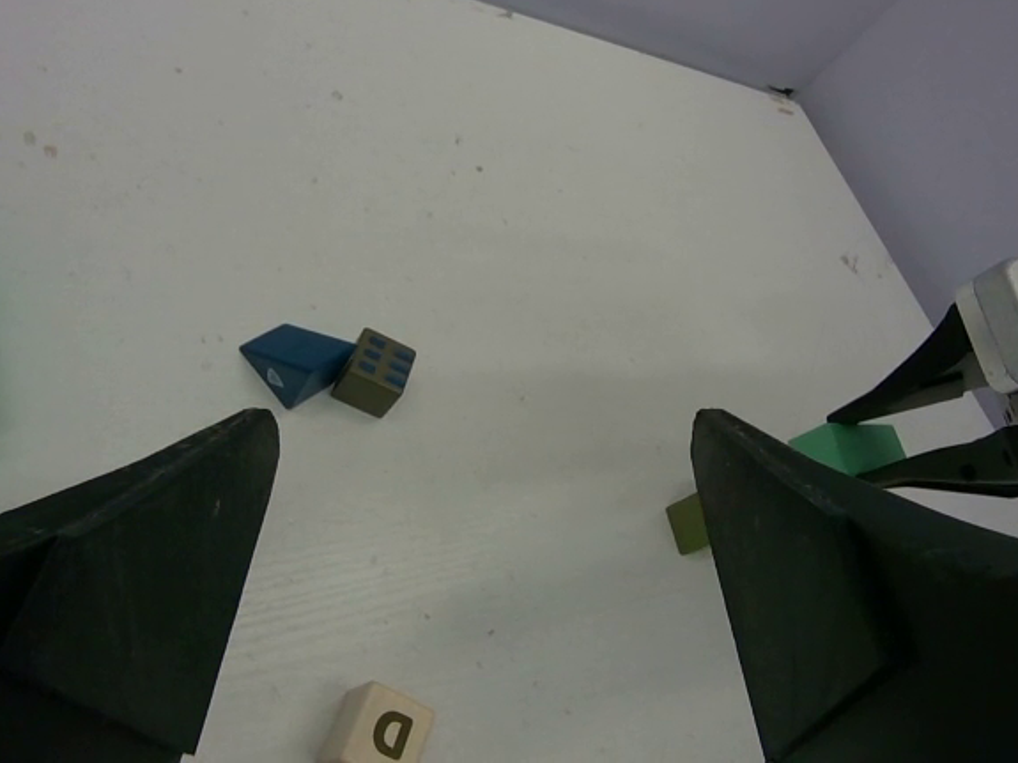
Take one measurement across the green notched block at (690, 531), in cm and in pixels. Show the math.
Actual size ~ 3.0 cm
Edges: (681, 501), (697, 550)
Size in pixels = sqrt((697 - 681)**2 + (550 - 501)**2) = 52 px
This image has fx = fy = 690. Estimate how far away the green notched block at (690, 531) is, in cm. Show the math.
Distance from the camera = focal length * actual size / size in pixels = 690 * 3.0 / 52 = 39.8 cm
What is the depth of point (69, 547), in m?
0.082
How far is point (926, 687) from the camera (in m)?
0.066
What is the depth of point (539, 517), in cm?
37.8
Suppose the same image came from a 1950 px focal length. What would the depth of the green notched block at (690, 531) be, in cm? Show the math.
Distance from the camera = focal length * actual size / size in pixels = 1950 * 3.0 / 52 = 112.5 cm
